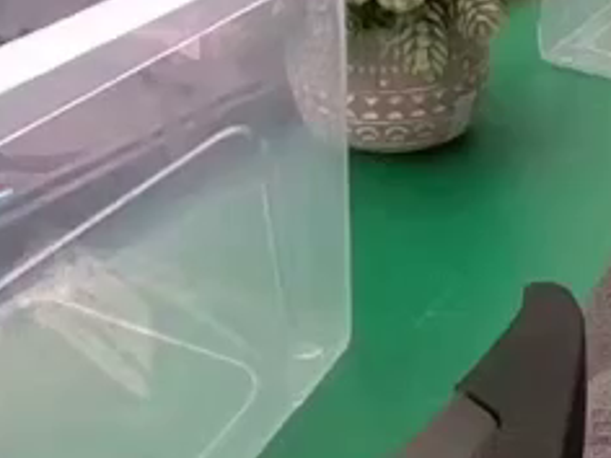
[INFO] range to the spot at pixel (x=40, y=130): 6.1 inches
[INFO] the spot at pixel (x=148, y=151) camera range: 7.0 inches
[INFO] 3D distance between the spot at pixel (x=148, y=151) and the spot at pixel (x=381, y=109): 8.0 inches
[INFO] farther item, the spot at pixel (x=381, y=109) vs the spot at pixel (x=513, y=257): The spot at pixel (x=381, y=109)
[INFO] the spot at pixel (x=273, y=304) or the spot at pixel (x=45, y=81) nearer camera: The spot at pixel (x=45, y=81)
